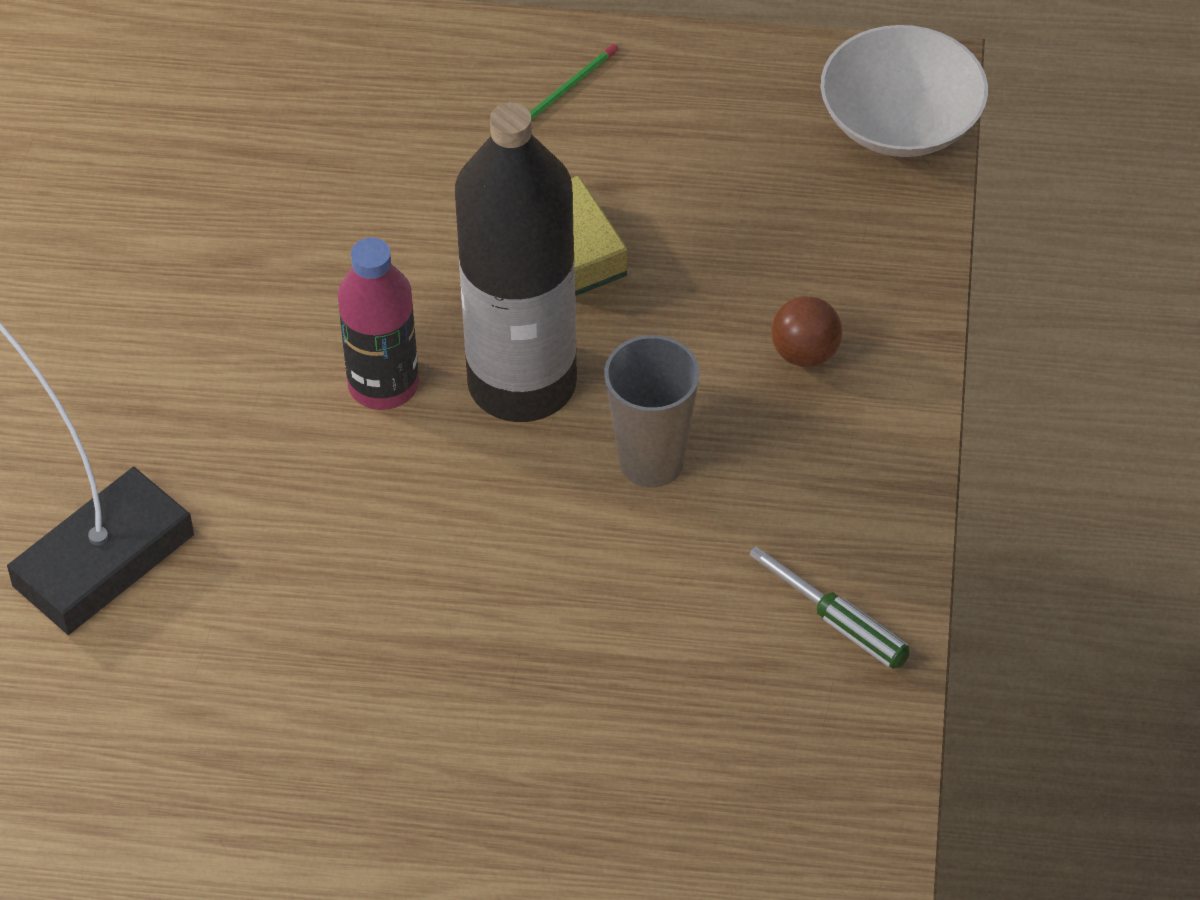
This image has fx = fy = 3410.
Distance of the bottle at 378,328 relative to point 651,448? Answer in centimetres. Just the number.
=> 23
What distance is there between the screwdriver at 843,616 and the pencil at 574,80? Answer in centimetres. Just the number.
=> 59
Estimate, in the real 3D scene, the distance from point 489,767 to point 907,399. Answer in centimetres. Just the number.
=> 47
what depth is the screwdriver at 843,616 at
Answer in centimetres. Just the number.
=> 257
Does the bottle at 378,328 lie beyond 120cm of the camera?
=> Yep
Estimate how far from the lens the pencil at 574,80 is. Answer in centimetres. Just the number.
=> 291
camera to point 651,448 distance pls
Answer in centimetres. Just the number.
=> 262
